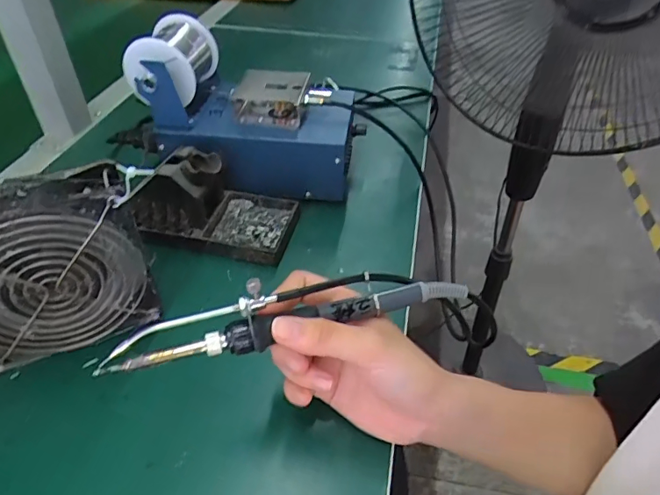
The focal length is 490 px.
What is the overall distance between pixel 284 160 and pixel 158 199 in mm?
117

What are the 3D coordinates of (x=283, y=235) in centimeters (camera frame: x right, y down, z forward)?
(-4.2, -1.1, 43.6)

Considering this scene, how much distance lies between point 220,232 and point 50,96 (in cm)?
27.6

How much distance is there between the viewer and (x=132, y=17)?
3.598 feet

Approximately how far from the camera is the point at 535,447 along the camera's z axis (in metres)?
0.319

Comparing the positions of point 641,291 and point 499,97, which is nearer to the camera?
point 499,97

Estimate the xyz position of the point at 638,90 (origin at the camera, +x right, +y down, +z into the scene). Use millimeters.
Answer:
(337, -171, 536)

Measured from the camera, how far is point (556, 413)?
32.0cm

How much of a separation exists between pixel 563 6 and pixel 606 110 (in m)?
0.122

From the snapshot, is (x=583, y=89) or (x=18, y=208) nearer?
(x=18, y=208)

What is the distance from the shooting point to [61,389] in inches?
12.78

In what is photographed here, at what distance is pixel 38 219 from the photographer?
11.10 inches

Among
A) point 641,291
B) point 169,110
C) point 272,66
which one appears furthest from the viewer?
point 641,291

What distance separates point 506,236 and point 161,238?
2.261 feet

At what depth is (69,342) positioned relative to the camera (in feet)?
1.130

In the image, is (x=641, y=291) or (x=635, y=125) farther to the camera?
(x=641, y=291)

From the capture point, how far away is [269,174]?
18.20 inches

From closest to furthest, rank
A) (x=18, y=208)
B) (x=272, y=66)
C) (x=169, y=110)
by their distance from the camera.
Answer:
1. (x=18, y=208)
2. (x=169, y=110)
3. (x=272, y=66)

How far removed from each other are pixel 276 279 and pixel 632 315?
1.350 metres

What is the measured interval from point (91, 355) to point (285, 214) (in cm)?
20.2

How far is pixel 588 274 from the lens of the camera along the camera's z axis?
5.023 ft

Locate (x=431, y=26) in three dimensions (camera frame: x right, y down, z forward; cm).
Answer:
(11.9, -26.0, 57.7)

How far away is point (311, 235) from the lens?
1.481ft
